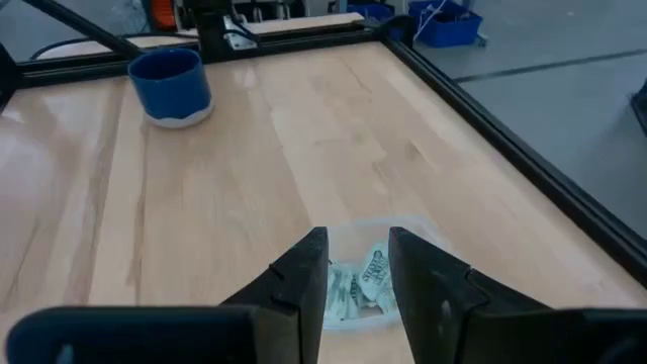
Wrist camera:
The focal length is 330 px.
### How far is point (492, 102) from where the picture was taken? Answer in millimeters.
2081 millimetres

### is point (85, 147) nearer to camera compared to point (265, 245)
No

### For my depth test, please say which of point (590, 106) and point (434, 315) is the farther object.
Point (590, 106)

### Camera-to-point (324, 331) range? Answer in millimeters.
294 millimetres

### the depth at point (371, 147)? Answer in millimeters.
477 millimetres

